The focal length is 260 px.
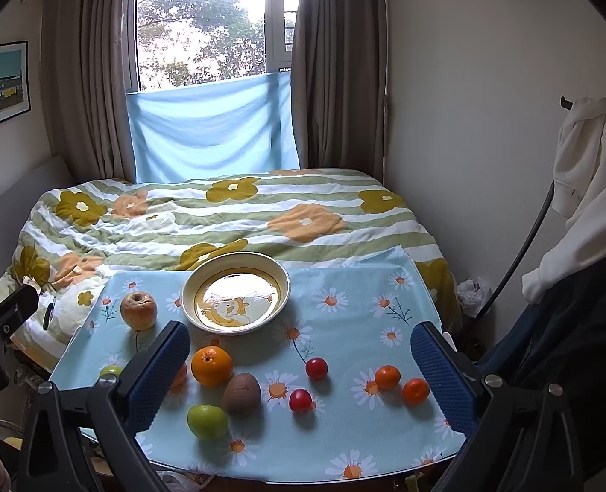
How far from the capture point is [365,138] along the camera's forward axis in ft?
4.944

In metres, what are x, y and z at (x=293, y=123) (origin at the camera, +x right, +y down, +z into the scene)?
(-0.054, -0.740, 1.458)

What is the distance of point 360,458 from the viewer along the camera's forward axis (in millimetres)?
239

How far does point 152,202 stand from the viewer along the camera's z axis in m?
1.164

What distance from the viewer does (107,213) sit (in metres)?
1.096

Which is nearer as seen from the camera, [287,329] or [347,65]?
[287,329]

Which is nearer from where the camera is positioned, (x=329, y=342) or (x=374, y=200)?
(x=329, y=342)

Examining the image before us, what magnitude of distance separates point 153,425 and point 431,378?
0.370 meters

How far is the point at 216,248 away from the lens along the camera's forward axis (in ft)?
2.916

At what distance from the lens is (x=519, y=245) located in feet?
2.019

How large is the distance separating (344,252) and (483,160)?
613 millimetres

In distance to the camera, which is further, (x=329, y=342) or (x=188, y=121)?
(x=188, y=121)

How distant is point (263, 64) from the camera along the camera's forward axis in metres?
1.350

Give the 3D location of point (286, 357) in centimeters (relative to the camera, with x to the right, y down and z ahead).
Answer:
(-2.5, 16.9, 37.3)

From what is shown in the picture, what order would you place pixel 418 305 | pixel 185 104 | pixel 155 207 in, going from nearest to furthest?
pixel 418 305 → pixel 155 207 → pixel 185 104

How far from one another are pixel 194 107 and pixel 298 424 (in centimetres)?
170.2

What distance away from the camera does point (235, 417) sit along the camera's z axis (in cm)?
28.8

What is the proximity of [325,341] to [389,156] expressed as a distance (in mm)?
1352

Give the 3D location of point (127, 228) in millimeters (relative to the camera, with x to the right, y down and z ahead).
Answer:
(-820, -87, 1025)

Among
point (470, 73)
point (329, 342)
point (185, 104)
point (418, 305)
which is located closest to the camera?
point (329, 342)

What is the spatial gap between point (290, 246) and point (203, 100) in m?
1.181

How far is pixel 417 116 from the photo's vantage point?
1.090 meters

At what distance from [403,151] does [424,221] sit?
40.6 centimetres
